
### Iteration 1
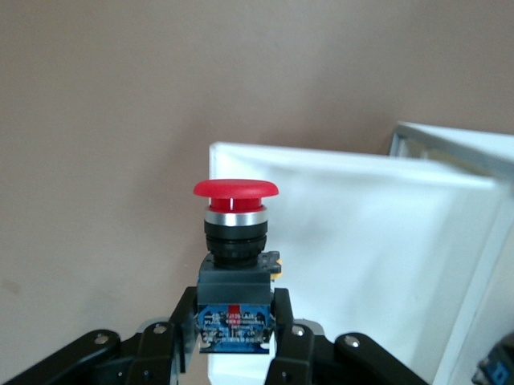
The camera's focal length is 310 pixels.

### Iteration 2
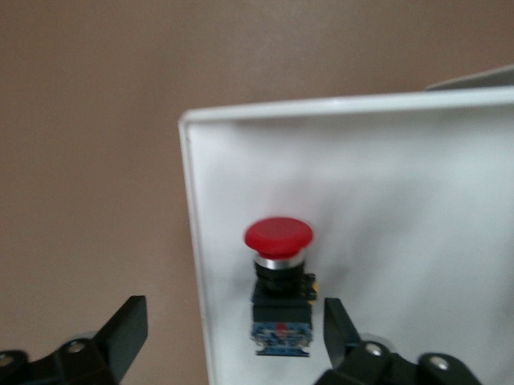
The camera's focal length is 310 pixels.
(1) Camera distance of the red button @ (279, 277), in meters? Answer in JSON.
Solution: {"answer_m": 0.184}
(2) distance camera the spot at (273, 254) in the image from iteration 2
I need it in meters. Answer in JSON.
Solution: {"answer_m": 0.179}
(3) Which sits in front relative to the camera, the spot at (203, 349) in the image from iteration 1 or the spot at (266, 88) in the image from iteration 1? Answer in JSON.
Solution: {"answer": "spot at (203, 349) in the image from iteration 1"}
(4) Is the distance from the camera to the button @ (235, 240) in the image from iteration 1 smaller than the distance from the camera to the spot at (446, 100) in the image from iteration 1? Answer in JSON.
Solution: {"answer": true}
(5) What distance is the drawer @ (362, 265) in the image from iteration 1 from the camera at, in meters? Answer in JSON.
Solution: {"answer_m": 0.263}
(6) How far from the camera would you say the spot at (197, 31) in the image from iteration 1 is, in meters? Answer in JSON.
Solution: {"answer_m": 0.360}
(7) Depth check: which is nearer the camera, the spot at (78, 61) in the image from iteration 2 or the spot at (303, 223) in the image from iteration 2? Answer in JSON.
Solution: {"answer": "spot at (303, 223) in the image from iteration 2"}
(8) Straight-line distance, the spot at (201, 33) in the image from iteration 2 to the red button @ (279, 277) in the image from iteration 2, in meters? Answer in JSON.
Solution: {"answer_m": 0.248}
